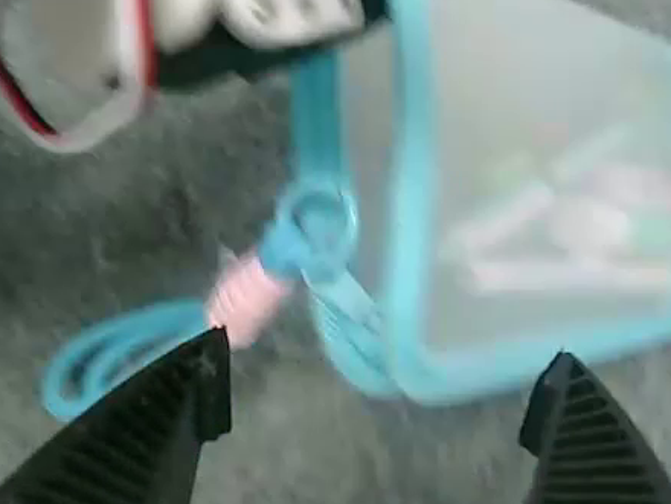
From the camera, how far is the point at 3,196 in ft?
0.764

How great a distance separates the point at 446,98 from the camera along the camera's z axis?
28.9 centimetres

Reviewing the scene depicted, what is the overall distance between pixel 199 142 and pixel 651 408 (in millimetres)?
222

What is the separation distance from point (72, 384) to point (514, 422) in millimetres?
173

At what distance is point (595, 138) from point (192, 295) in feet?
0.640

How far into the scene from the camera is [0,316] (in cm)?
22.9

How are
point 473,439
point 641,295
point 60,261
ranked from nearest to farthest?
point 60,261 → point 473,439 → point 641,295

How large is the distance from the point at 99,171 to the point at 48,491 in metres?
0.175

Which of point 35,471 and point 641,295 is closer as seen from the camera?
point 35,471

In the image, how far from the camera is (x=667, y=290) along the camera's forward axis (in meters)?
0.318

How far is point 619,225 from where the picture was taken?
12.49 inches

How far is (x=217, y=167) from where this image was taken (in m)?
0.257

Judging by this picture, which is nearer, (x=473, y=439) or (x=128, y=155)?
(x=128, y=155)

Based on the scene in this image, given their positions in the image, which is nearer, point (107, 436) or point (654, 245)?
point (107, 436)

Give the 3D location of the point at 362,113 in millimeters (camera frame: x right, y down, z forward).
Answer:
(11, -55, 275)

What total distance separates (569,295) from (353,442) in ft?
0.372

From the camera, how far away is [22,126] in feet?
0.778

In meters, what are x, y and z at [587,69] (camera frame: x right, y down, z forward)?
(0.115, -0.083, 0.323)

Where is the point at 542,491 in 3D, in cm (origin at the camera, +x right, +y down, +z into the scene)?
(2.7, 3.2, 9.4)

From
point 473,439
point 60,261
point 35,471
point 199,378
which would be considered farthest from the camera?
point 473,439

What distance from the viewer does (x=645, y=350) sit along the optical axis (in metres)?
0.310

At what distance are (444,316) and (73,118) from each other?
0.159 meters

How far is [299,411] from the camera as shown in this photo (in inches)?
10.14
